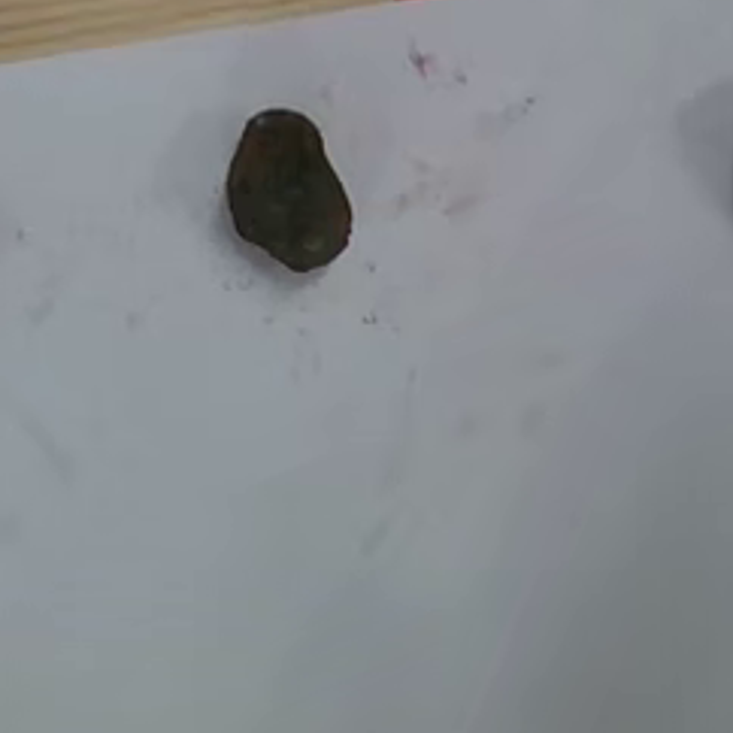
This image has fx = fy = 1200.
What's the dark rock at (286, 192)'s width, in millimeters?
20 mm
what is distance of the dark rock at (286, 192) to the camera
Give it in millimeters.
209 mm
